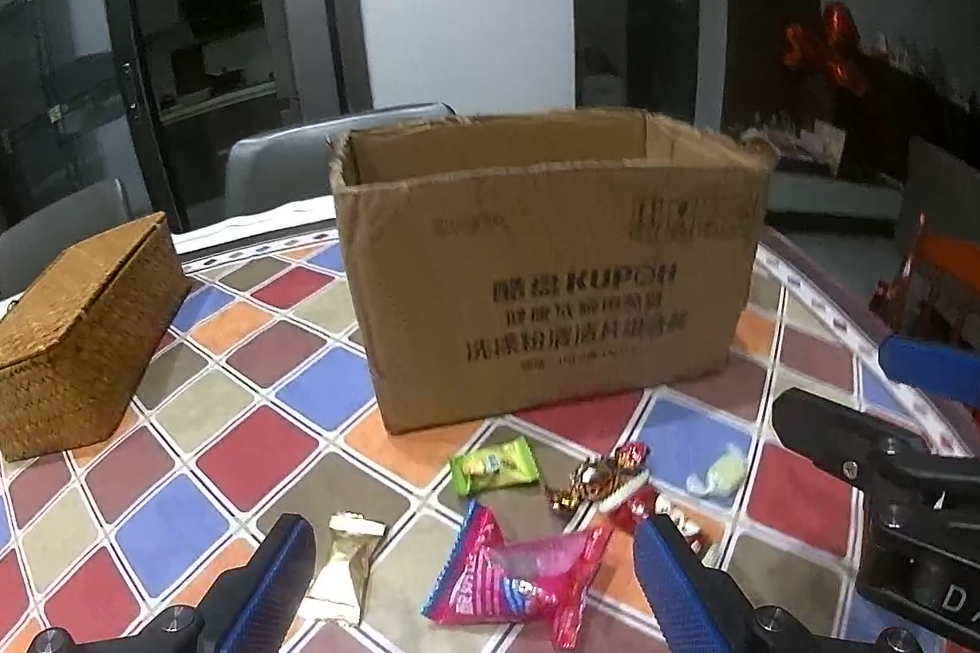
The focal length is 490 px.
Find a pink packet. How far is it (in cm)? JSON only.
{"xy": [520, 579], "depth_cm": 18.4}
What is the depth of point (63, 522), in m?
0.243
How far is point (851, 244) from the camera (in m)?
2.069
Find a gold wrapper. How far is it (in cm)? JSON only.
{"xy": [346, 567], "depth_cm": 21.5}
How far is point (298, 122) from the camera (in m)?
1.384
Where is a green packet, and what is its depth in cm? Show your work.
Location: (494, 468)
Edge pixels: (450, 474), (536, 460)
Span in pixels = sqrt((536 - 450)^2 + (474 - 460)^2) = 87 px
Real span ≈ 4.6 cm
Depth = focal length * real span / span in pixels = 490 * 4.6 / 87 = 25.9 cm
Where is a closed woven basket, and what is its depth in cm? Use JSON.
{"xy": [77, 335], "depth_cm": 26.9}
